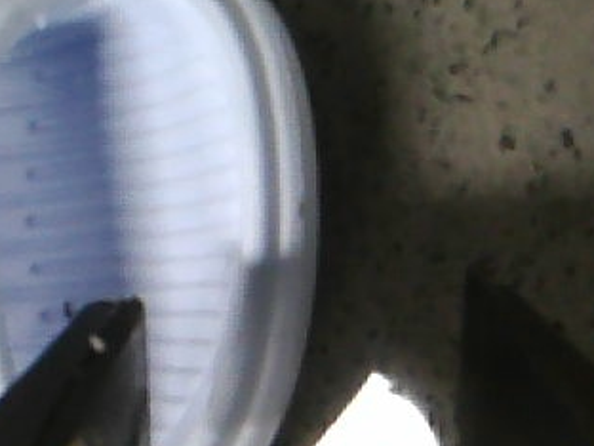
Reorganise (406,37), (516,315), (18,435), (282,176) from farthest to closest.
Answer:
(406,37) > (282,176) > (516,315) > (18,435)

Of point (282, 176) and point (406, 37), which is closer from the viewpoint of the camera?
point (282, 176)

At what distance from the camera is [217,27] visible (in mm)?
136

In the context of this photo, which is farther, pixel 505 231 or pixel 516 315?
pixel 505 231

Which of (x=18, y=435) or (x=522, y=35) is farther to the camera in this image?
(x=522, y=35)

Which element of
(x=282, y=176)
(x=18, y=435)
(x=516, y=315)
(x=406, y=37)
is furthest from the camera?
(x=406, y=37)

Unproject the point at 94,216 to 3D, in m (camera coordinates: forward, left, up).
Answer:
(0.153, 0.033, 0.001)

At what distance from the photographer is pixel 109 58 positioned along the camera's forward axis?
15.0 centimetres

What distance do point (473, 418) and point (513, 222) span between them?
52 mm

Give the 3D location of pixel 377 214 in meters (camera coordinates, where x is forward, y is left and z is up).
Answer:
(0.159, -0.014, 0.002)

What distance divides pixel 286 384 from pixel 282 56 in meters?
0.050

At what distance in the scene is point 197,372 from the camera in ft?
0.473

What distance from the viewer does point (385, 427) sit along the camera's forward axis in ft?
0.526

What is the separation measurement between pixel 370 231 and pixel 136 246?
39 mm

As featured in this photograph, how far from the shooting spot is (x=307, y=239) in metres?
0.138

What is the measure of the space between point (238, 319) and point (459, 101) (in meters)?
0.051

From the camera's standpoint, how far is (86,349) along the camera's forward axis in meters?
0.100

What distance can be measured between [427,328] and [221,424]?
37 millimetres

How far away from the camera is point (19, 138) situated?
0.478 feet

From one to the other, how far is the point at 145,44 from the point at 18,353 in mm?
51

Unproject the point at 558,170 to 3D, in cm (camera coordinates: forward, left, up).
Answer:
(14.7, -4.1, 0.8)

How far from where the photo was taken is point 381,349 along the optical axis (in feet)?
0.525

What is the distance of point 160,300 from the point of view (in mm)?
150
